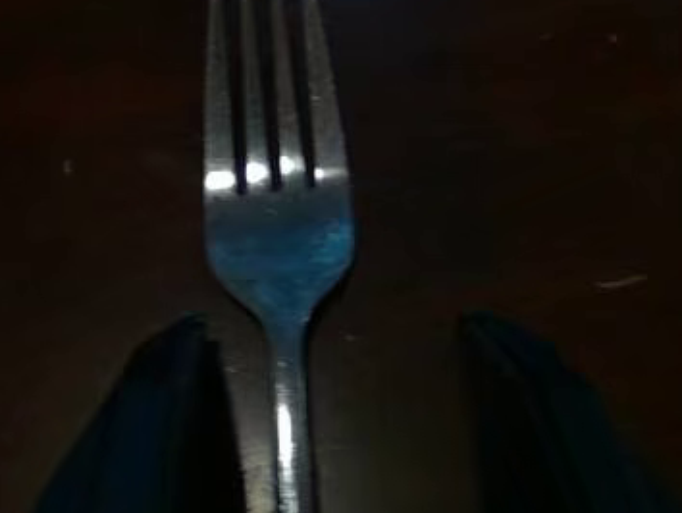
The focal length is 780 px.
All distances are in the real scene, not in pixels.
Quick check: how far is point (280, 458) from point (625, 26)? No need to be exact. ~0.10 m
Point (625, 26) further away than the fork at (278, 230)? True or false? True
Give me the depth of point (197, 224). No need to be exact. Its depth is about 0.12 m.
Is point (280, 458) more distant from the camera than 0.08 m? True or false? True
Any idea how far the fork at (278, 230) is from point (351, 228)? No need to be exact. Straight line: 0.01 m.
Find the depth of point (600, 120). No need to be exact. Looks like 0.13 m.
